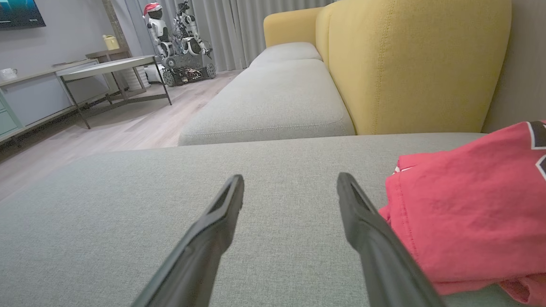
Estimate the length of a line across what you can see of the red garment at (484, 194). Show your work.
Real size: about 14.1 cm
Endpoints: (484, 136), (484, 287)
Size in pixels = 287 - 136 = 151 px
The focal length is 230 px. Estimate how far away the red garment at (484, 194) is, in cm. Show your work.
Depth = focal length * real size / size in pixels = 230 * 14.1 / 151 = 21.5 cm
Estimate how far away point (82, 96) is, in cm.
218.3
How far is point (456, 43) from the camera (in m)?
0.48
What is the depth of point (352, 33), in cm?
74.1
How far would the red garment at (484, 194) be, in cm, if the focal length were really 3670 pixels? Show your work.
Depth = focal length * real size / size in pixels = 3670 * 14.1 / 151 = 342.7 cm
